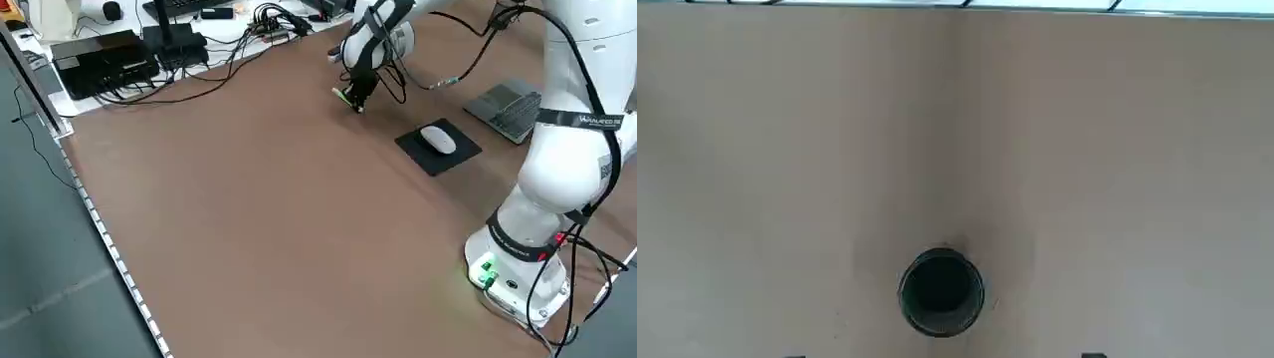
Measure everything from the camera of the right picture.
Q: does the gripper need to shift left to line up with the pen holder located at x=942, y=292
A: Yep
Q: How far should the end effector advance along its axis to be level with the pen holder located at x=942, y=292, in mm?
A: 388 millimeters forward.
